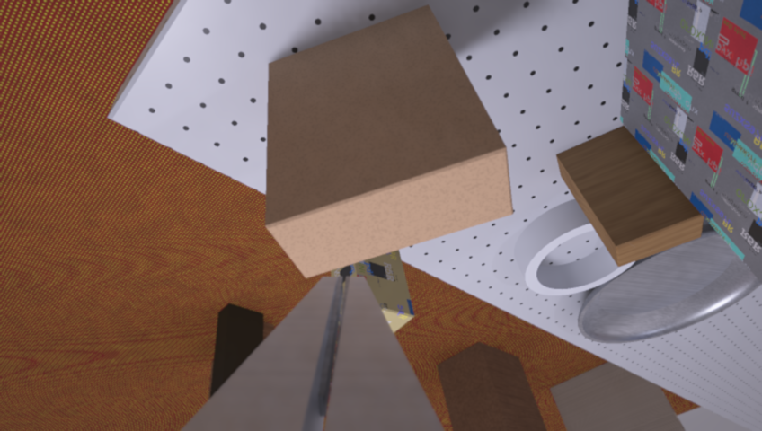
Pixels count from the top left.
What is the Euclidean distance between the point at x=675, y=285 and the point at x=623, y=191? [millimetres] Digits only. 258
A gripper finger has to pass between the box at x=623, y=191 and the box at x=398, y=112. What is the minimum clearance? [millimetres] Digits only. 107
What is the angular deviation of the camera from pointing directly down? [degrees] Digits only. 48
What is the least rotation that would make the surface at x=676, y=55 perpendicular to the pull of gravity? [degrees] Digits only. 90
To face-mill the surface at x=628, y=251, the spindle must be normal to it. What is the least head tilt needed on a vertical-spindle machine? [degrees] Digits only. 0
